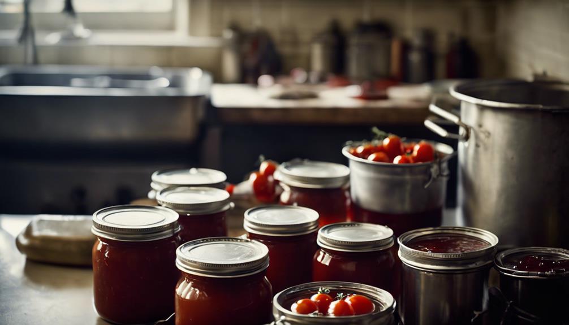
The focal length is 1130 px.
Prompt: Range to the stainless steel bucket at pixel 399,183? Round it.
Response: 122 centimetres.

Prompt: Could you work out the distance between the stainless steel bucket at pixel 399,183 and the silver metal jar lid at pixel 447,257? Round it.
Response: 20 centimetres.

Prompt: How far into the scene is the silver metal jar lid at pixel 447,257, counting from the camera? Round it.
Response: 103 centimetres.

Prompt: Can you tell how far the spot at 513,273 is from the camera? Round it.
Response: 106 centimetres.

Prompt: depth of the dark red jam jar at pixel 285,242
Round it.
Response: 113 centimetres.

Prompt: the depth at the spot at 16,279? Round it.
Response: 124 centimetres.

Prompt: Pick the farther one: the spot at 327,251 or the spot at 47,263.
Response: The spot at 47,263.

